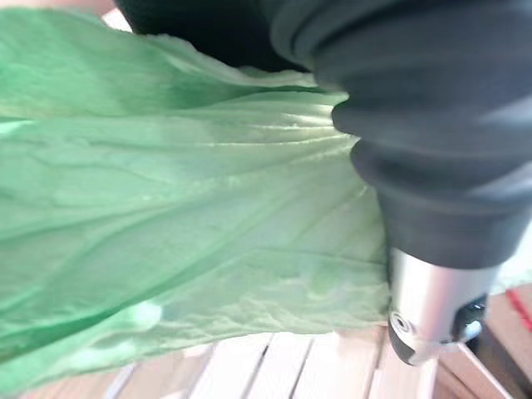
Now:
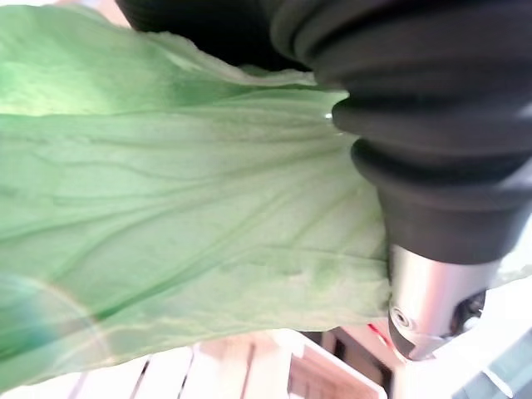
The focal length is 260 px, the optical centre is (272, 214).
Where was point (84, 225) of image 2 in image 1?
moved
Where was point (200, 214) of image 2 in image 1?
moved
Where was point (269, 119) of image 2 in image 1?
moved
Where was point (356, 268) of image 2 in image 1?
moved
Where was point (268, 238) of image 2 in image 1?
moved
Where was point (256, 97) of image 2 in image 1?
moved
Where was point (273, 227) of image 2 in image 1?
moved
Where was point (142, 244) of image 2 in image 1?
moved
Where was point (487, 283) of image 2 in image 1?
on the gripper
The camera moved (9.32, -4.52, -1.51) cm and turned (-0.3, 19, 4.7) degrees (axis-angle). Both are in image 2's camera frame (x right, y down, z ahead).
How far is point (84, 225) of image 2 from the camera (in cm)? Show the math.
In image 1: it moved, so can't triangulate
Depth by eye ≈ 8.4 cm
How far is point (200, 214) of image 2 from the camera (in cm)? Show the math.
In image 1: it moved, so can't triangulate
Depth by eye ≈ 9.0 cm
